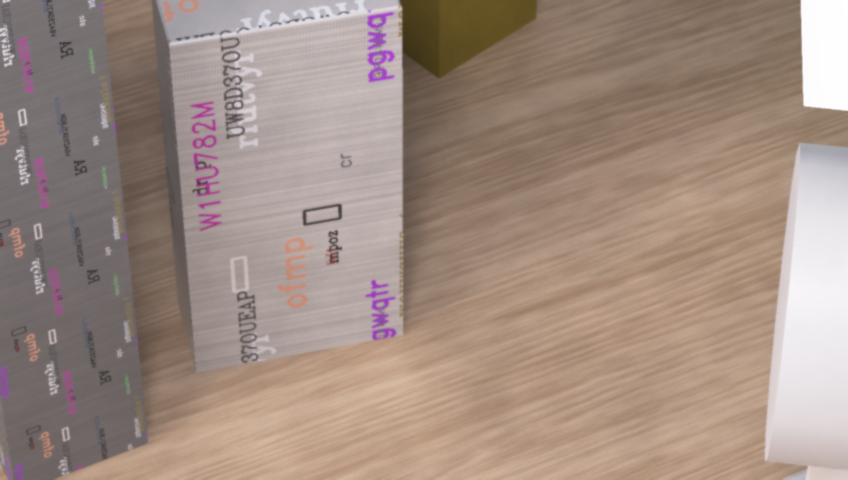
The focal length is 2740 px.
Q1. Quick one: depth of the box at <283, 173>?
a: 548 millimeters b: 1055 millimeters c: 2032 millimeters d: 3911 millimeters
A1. b

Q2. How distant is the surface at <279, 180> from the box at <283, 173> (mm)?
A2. 4 millimeters

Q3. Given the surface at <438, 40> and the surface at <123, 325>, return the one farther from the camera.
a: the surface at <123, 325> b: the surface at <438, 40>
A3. b

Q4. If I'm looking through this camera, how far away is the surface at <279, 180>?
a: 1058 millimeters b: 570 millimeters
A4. a

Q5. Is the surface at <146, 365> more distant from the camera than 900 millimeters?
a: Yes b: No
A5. a

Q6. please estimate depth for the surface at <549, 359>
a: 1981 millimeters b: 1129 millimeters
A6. b

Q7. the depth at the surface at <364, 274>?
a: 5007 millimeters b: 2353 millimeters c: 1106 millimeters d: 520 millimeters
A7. c

